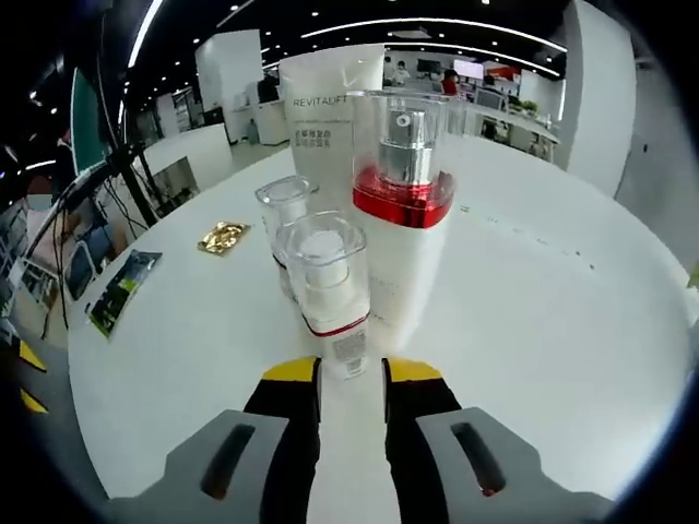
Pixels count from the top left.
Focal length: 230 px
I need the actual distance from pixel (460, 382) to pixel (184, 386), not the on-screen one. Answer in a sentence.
The actual distance between pixel (460, 382) and pixel (184, 386) is close to 23.0 centimeters.

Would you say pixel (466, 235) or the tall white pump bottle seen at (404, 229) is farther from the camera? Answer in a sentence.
Depth comparison of pixel (466, 235) and the tall white pump bottle seen at (404, 229): the farther is pixel (466, 235).

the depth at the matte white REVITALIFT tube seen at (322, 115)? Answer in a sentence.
The distance between the lens and the matte white REVITALIFT tube seen at (322, 115) is 8.9 centimeters.

